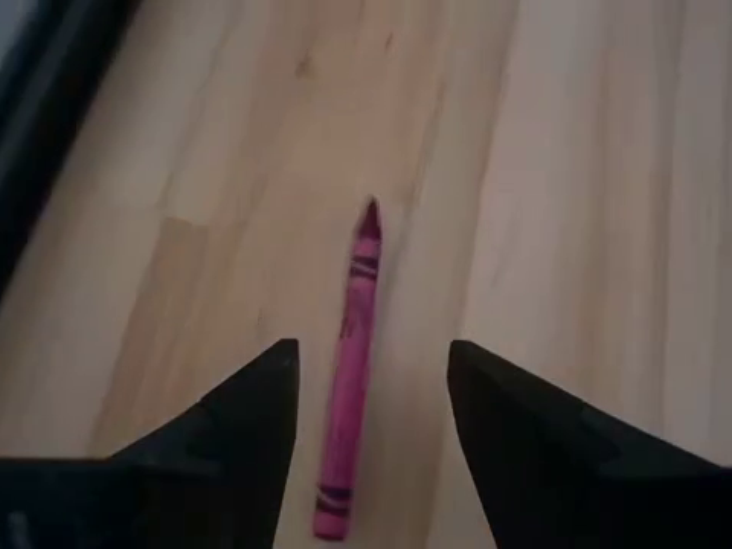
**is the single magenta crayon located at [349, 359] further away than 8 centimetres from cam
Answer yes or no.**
yes

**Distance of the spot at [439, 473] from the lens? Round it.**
13 centimetres

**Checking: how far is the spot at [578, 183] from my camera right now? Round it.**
16 centimetres

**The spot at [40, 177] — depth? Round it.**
14 centimetres

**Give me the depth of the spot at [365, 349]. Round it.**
14 centimetres

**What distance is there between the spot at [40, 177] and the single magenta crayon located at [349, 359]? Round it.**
11 centimetres

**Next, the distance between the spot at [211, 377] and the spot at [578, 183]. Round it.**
12 centimetres

